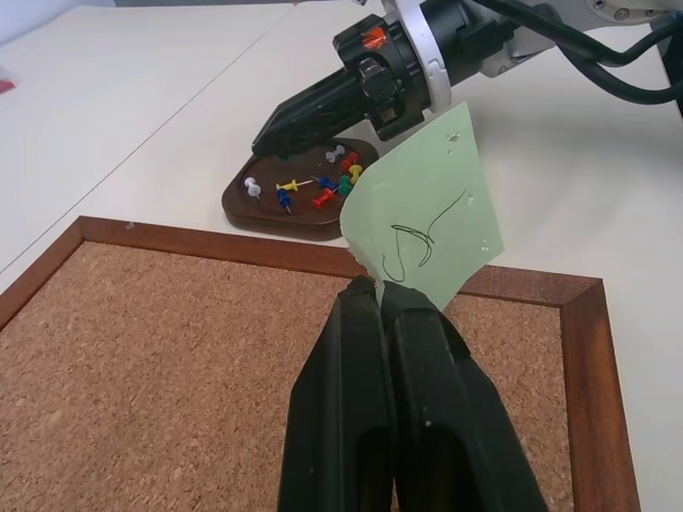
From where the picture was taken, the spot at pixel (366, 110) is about 9.0 in away.
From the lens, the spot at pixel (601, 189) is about 9.3 in away.
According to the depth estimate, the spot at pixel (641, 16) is 7.7 in from the camera.
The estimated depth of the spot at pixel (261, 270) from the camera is 8.4 in.
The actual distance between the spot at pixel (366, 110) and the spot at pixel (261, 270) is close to 4.1 in.
